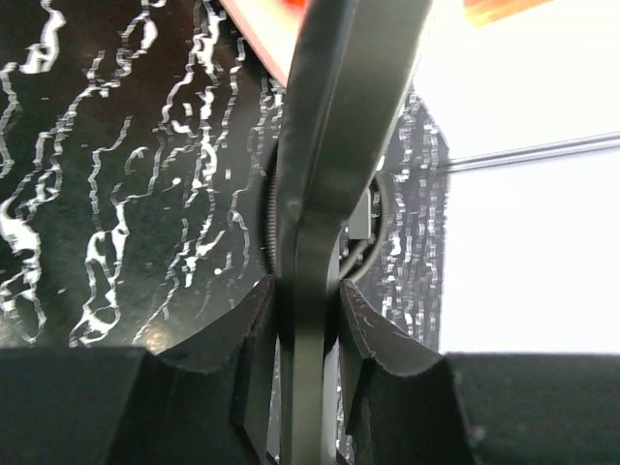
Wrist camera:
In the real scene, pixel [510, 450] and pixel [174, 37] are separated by 382 mm, point to point.
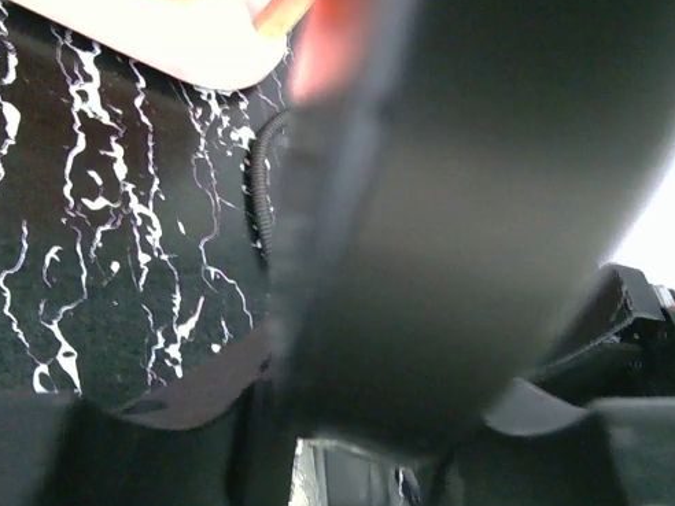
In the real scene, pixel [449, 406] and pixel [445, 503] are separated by 27 mm, point to point.
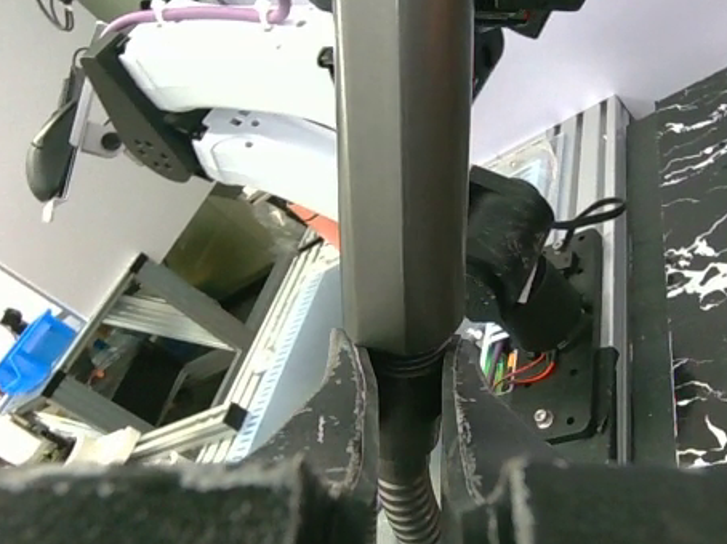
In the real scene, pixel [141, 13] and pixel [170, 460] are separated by 627 mm, point to point.
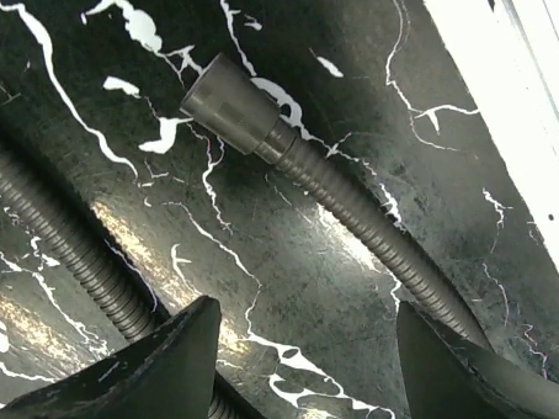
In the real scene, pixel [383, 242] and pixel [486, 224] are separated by 48 mm, point to point.
